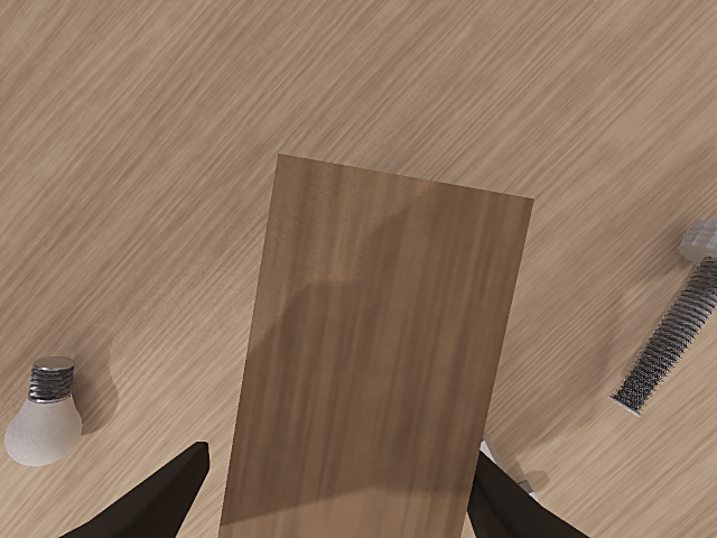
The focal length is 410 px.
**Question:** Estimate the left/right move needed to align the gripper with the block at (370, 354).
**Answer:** 0.4 inches to the right

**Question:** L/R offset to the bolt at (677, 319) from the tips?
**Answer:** 4.9 inches to the right

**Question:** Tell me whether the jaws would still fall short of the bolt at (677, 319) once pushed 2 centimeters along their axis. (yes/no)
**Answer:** Yes

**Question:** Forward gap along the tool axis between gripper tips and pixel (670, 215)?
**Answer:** 2.1 inches

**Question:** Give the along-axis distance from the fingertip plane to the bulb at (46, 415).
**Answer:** 1.6 inches

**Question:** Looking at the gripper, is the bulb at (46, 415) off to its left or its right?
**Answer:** Left

